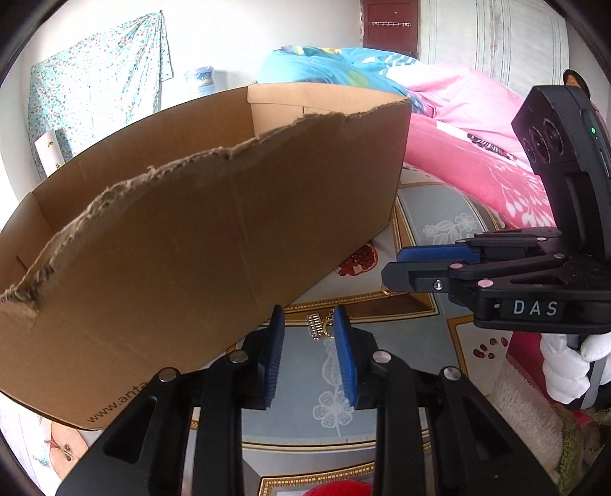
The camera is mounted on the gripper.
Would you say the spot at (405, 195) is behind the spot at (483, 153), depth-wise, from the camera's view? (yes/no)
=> no
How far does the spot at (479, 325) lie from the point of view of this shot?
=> 7.6 cm
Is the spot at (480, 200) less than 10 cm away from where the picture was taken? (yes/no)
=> no
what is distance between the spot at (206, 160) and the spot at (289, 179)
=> 3.8 cm
